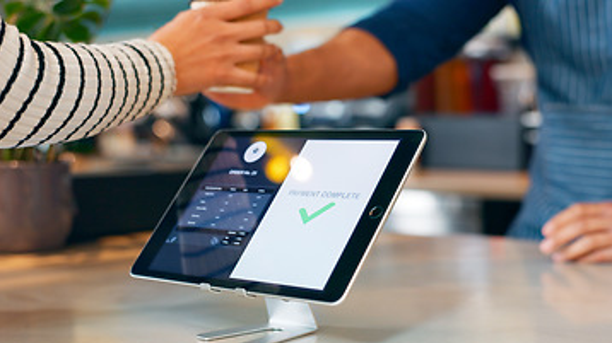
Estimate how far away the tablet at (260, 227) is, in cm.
76.7
